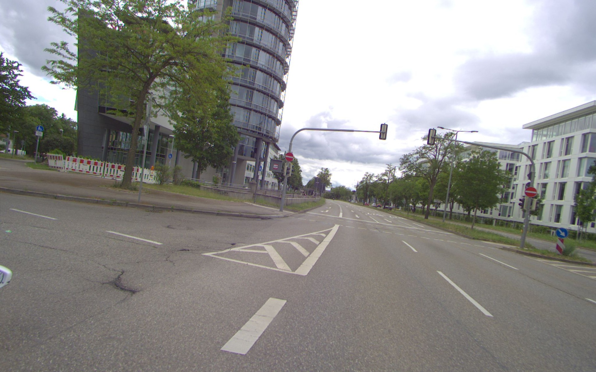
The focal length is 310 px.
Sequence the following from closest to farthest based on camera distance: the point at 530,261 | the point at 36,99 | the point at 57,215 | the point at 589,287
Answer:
the point at 57,215 < the point at 589,287 < the point at 530,261 < the point at 36,99

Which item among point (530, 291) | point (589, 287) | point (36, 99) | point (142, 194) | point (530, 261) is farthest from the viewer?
point (36, 99)

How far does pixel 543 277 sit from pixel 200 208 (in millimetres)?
12429

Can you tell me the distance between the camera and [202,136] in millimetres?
29403

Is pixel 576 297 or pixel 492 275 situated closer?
pixel 576 297

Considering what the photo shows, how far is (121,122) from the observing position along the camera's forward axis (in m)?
36.3

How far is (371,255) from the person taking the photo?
341 inches

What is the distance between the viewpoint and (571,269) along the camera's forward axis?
1165 cm

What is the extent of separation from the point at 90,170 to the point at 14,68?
21968mm

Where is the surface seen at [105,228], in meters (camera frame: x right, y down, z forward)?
(-4.44, 0.75, 7.03)

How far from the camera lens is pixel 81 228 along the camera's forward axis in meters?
6.69

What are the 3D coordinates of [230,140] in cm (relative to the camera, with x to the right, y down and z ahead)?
(-713, -533, 3165)

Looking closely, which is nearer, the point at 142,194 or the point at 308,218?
the point at 142,194

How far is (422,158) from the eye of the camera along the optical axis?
41126 millimetres

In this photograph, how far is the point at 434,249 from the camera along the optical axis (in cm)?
1172

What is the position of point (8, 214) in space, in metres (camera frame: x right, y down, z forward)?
(-6.44, 0.44, 6.78)

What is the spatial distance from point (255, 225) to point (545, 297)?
347 inches

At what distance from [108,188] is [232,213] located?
5829 millimetres

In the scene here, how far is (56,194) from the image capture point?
10.6 m

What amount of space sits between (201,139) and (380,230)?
66.5ft

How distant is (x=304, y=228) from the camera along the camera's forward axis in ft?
43.1

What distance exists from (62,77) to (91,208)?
891cm
